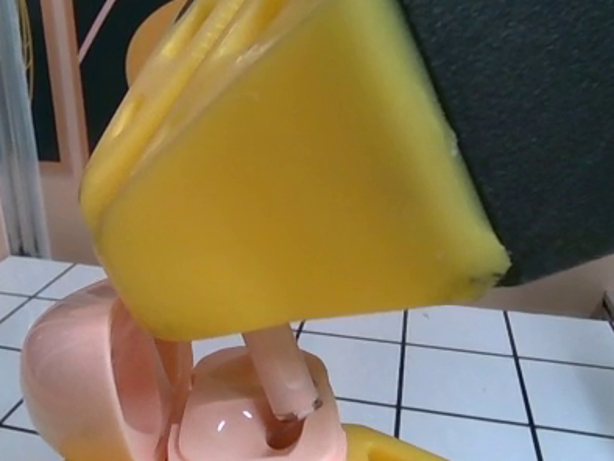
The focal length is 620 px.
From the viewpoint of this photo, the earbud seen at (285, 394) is eight centimetres away.
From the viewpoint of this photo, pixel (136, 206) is six centimetres away.
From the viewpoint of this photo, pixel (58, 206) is eighty-one centimetres away.
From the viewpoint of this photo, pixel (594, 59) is six centimetres away.
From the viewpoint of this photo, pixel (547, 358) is fifty-eight centimetres away.
